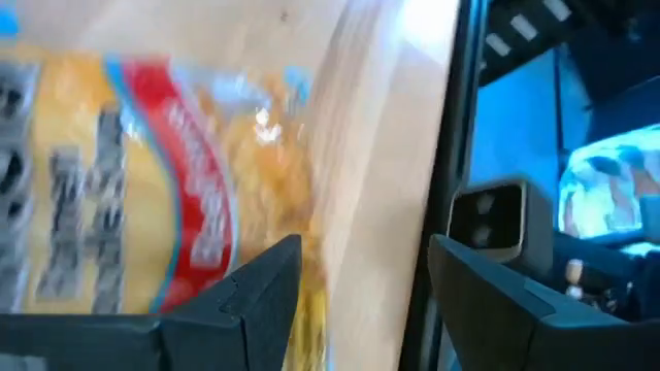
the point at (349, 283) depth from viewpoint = 6.7 in
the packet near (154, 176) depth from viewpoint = 4.4 in
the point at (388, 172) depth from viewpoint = 7.9 in
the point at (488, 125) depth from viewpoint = 71.3 in
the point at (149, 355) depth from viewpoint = 1.4 in
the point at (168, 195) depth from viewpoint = 4.5 in
